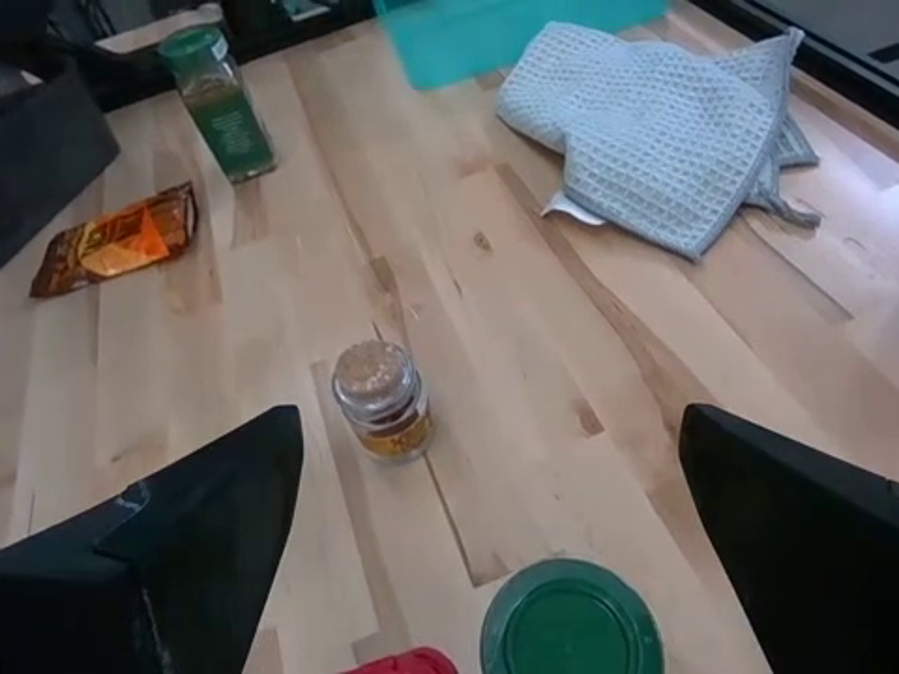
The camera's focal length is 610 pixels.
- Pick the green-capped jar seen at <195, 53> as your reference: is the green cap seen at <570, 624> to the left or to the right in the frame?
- Right
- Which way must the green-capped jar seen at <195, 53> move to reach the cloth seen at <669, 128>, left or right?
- Right
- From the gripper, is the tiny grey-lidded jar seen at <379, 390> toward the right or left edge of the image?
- Left
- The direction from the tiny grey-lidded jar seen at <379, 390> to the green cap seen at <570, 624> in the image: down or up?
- Down
